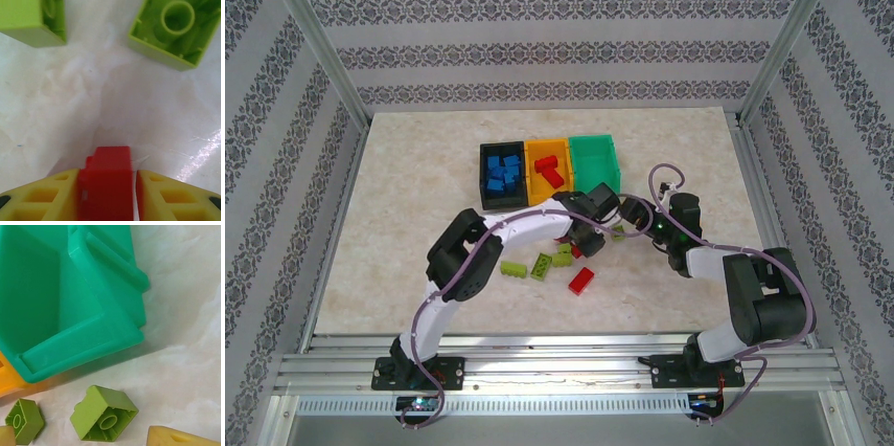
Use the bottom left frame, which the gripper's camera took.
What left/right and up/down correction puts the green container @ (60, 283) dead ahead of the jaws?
left: 2.1 cm, up: 0.8 cm
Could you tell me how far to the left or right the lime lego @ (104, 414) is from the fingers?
right: 1.6 cm
